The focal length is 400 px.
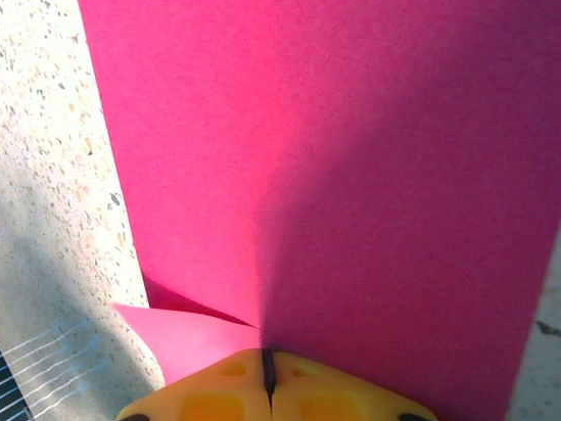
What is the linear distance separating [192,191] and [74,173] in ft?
0.217

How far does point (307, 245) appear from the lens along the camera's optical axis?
0.072 m

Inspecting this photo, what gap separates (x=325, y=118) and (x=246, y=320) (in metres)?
0.054

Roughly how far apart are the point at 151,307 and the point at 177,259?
0.034 meters

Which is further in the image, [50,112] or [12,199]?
[12,199]

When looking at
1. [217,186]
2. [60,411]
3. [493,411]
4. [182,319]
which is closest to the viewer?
[493,411]

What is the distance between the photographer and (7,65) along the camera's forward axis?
139mm

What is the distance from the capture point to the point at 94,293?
6.43 inches

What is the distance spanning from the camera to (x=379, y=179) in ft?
0.192

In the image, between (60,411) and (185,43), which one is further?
(60,411)

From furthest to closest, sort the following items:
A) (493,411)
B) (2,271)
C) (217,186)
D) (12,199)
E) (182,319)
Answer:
1. (2,271)
2. (12,199)
3. (182,319)
4. (217,186)
5. (493,411)

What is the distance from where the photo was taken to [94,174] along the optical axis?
0.122 metres

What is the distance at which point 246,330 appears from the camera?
9.5 centimetres

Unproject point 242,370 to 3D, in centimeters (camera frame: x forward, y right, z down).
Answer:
(7.9, -0.8, 3.2)

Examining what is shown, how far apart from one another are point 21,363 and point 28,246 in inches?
11.23

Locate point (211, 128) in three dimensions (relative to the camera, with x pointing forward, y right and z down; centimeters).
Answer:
(7.8, -1.4, -1.6)

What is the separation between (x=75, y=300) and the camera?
186 mm

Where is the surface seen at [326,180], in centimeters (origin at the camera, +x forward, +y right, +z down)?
(6.5, 0.7, -0.5)

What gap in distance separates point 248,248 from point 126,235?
0.185ft

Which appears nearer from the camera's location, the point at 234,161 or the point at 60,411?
the point at 234,161

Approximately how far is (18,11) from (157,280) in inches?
3.55

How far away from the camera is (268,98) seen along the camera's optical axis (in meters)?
0.066

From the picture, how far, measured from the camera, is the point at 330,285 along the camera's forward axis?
0.072 metres
